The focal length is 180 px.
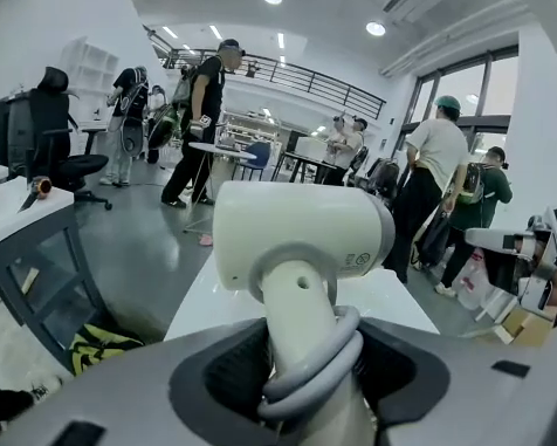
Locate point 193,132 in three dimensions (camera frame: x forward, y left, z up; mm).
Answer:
(1313, 693, 720)

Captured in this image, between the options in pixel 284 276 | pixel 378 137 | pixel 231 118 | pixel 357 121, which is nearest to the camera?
pixel 284 276

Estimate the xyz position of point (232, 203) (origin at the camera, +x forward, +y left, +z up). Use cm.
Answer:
(9.7, 2.5, 1.1)

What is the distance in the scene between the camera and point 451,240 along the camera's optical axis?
4.449 ft

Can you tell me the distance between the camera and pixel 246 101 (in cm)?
517.6

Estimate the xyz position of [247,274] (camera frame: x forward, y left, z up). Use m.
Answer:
(0.094, 0.017, -0.028)

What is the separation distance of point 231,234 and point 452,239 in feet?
7.37

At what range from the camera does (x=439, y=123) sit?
904mm

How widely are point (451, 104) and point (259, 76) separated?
229.91 inches

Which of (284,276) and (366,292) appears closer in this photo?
(284,276)

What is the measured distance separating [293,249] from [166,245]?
1.30m

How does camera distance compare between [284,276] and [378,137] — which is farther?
[378,137]

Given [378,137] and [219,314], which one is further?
[378,137]

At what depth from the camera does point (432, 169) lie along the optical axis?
3.221ft

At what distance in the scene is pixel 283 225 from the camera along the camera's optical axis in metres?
0.09

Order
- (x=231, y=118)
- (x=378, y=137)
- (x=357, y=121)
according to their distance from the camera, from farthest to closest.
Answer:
1. (x=231, y=118)
2. (x=378, y=137)
3. (x=357, y=121)

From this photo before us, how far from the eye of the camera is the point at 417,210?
1.06 m

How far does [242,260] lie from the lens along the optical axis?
9.1cm

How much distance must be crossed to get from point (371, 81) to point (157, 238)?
700.3 centimetres

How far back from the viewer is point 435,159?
3.139ft

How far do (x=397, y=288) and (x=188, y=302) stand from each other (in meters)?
0.56

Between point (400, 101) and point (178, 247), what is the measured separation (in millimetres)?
6197

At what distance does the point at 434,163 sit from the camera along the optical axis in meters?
0.97
